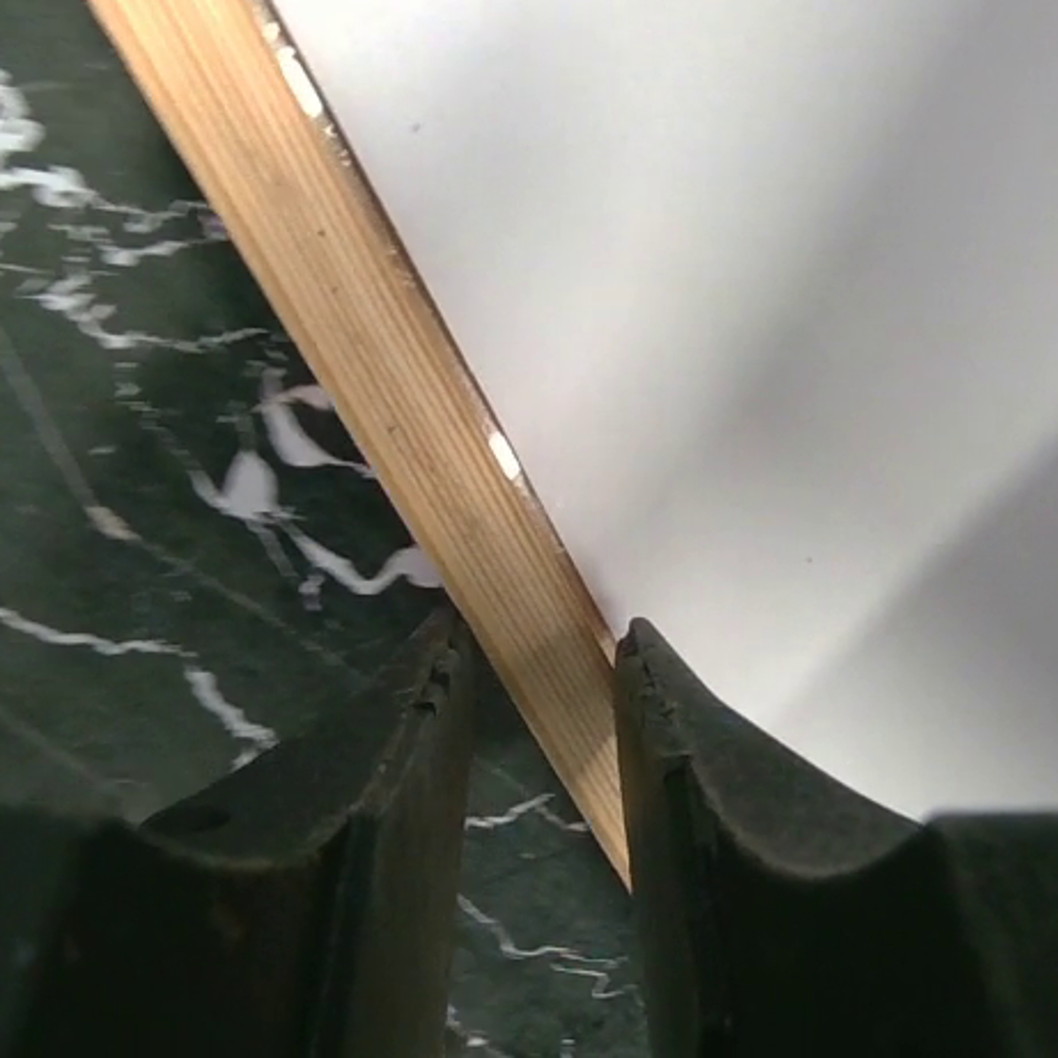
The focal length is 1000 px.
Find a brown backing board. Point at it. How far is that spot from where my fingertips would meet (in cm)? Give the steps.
Where the fingertips would meet: pixel (540, 635), depth ≈ 14.9 cm
Brown backing board: pixel (184, 12), depth ≈ 11.8 cm
Forward = object depth - fingertip depth = 11.8 - 14.9 = -3.1 cm
Right of the fingertips ≈ -4.2 cm
Down from the fingertips ≈ -7.8 cm
Straight-line distance = √(forward² + right² + down²) = √((-3.1)² + (-4.2)² + (-7.8)²) = 9.4 cm
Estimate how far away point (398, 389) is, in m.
0.143
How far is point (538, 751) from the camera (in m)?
0.170
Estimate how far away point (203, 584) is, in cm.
14.6
